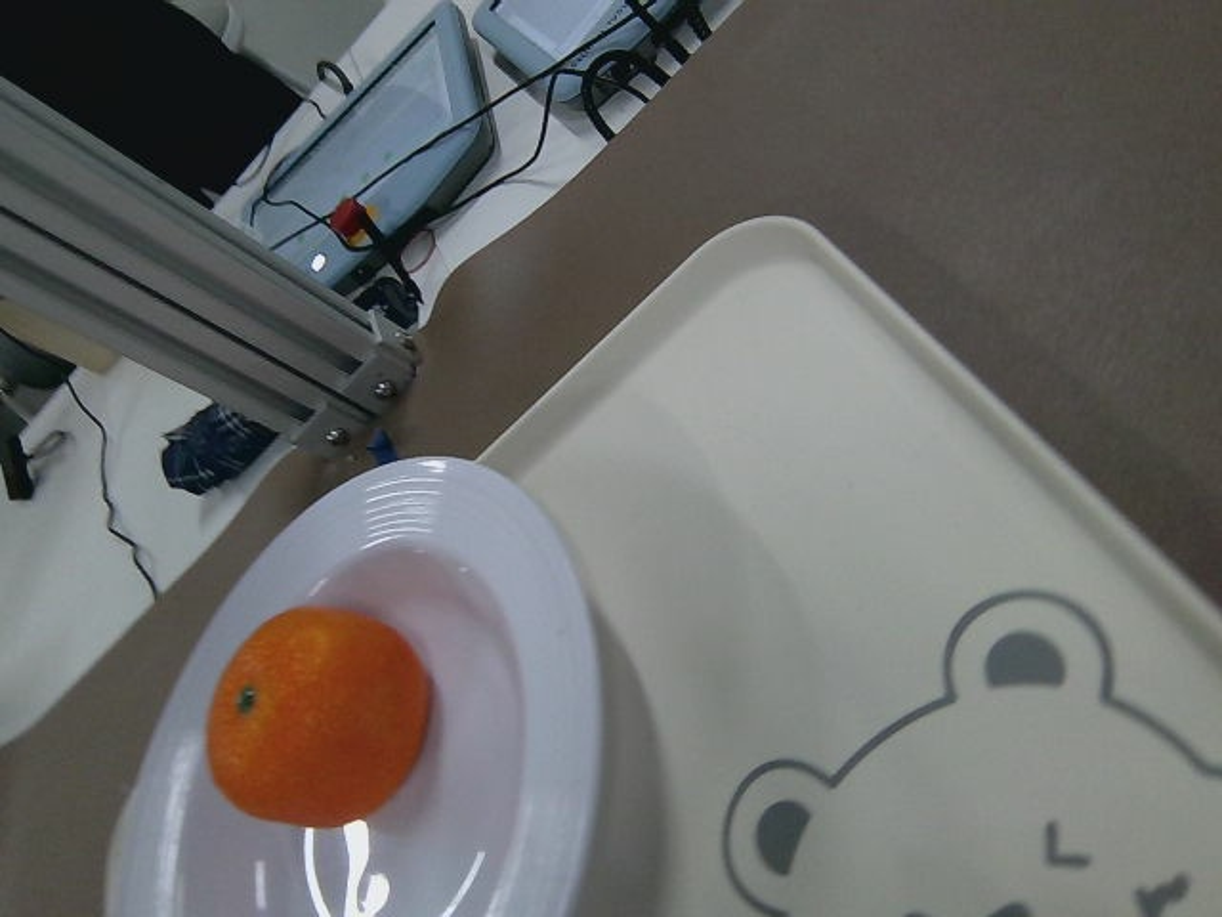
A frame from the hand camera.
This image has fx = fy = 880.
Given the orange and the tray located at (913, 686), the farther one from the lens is the orange.
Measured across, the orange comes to 0.067 metres.
